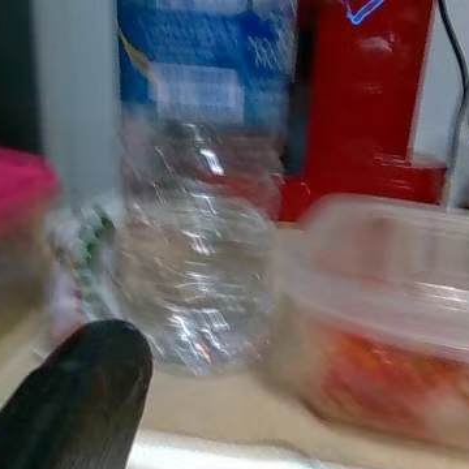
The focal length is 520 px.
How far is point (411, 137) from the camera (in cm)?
44.8
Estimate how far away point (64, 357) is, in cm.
7.8
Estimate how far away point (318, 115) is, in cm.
45.2
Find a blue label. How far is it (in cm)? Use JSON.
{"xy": [198, 59], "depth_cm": 15.3}
